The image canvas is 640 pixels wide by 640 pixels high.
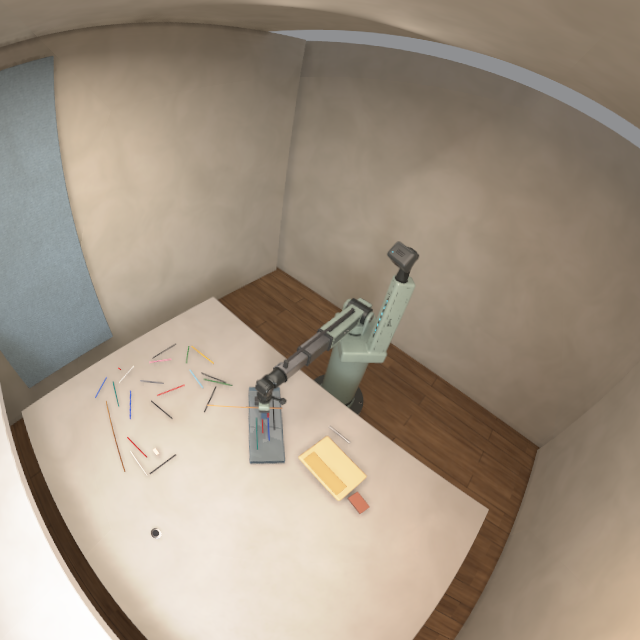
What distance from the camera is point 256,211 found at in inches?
113.73

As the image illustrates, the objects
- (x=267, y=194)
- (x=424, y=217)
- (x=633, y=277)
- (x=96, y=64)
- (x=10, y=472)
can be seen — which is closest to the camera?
(x=10, y=472)

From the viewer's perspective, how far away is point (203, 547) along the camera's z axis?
100.9cm

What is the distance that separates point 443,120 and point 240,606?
2992 mm

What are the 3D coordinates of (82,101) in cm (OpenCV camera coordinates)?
(-139.0, -127.9, 110.3)

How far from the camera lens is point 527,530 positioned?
1.563 m

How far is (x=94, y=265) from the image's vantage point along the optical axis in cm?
182.3

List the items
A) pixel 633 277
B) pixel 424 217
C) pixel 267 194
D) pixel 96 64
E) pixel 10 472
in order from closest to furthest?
pixel 10 472
pixel 96 64
pixel 633 277
pixel 424 217
pixel 267 194

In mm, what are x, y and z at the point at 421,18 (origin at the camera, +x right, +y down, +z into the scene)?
(425, -1261, 804)

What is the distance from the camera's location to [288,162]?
2.857 meters

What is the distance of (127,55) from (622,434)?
12.799 ft

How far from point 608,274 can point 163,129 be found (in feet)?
10.557

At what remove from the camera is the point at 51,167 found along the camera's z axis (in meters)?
1.151

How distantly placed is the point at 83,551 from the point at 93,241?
6.250 ft

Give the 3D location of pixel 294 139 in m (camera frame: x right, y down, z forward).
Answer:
(-0.249, -1.762, 2.666)

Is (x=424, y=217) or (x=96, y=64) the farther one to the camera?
(x=424, y=217)

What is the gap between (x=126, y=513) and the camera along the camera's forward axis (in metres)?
1.019

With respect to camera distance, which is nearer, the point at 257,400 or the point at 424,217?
the point at 257,400

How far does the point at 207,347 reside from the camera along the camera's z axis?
1.806 meters

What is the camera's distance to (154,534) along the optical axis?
3.233 feet

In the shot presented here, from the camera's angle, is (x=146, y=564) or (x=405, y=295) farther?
(x=405, y=295)

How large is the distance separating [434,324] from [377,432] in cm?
142.3

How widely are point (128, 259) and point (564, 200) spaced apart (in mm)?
3154
